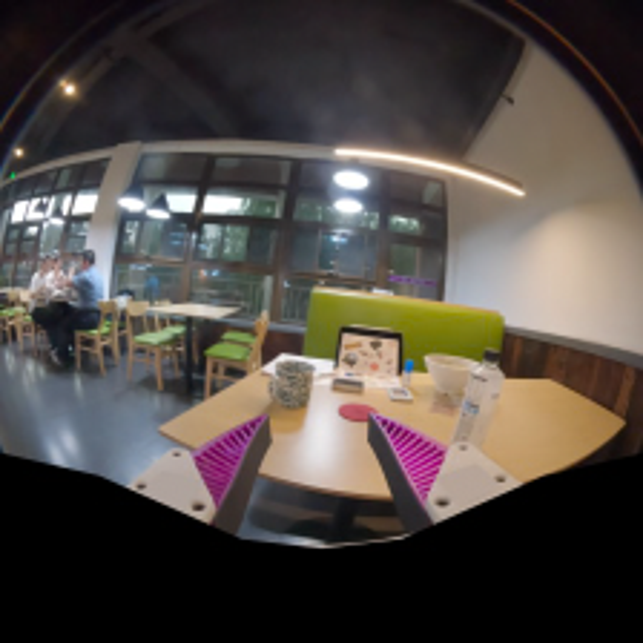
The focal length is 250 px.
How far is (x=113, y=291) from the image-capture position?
2.856 m

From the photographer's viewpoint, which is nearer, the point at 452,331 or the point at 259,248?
the point at 452,331

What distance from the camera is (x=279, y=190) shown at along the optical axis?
10.272 feet

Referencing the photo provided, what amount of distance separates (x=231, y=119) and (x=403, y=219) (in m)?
2.748

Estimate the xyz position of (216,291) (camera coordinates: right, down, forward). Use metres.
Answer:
(-1.486, -0.402, 3.274)

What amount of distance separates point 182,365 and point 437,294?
332.8 cm

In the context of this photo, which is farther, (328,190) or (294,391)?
(328,190)

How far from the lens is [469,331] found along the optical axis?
4.475ft

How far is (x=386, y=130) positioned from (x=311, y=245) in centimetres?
185.9

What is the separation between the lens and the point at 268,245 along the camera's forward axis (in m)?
3.238

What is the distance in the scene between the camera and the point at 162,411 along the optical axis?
1.568 m

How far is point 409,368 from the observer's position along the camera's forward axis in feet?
2.466

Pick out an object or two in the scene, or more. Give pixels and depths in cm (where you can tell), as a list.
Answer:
- pale wooden counter [561,426]
- bare wooden table [322,449]: 38.5 cm
- patterned paper cup [291,380]: 52.0 cm

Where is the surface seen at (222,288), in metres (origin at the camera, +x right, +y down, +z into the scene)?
(-1.398, -0.439, 3.276)

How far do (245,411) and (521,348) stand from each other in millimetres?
1489

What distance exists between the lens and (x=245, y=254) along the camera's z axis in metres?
3.247

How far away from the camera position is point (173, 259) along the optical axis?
3074 mm

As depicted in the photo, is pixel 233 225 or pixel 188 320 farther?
pixel 233 225
